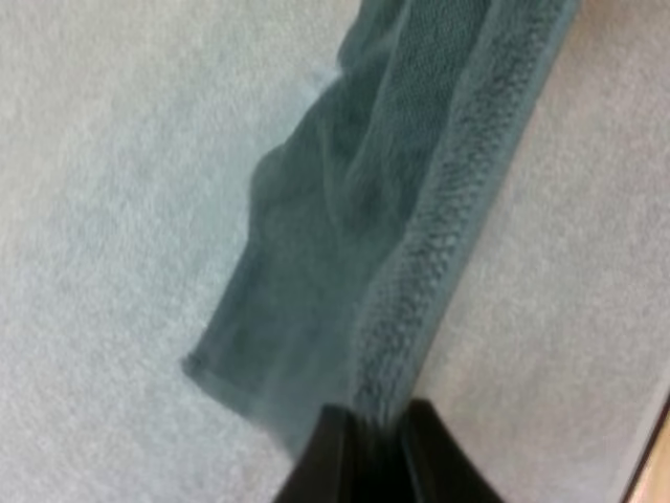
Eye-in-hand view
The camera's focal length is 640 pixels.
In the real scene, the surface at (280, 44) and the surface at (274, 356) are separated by 0.213 m, point to point.
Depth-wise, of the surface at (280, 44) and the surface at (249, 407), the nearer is the surface at (249, 407).
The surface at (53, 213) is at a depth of 0.394 m.
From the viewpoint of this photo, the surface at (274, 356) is 0.298 m away.
